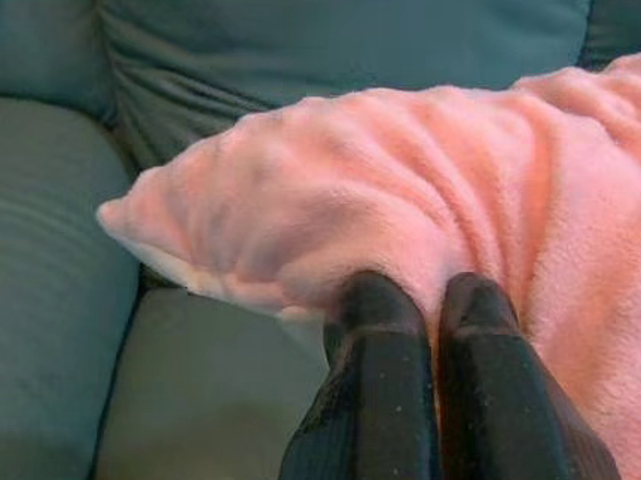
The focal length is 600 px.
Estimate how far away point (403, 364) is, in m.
0.071
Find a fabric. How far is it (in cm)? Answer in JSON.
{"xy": [240, 11], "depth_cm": 53.9}
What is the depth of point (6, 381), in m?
0.392
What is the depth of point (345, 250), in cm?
10.6
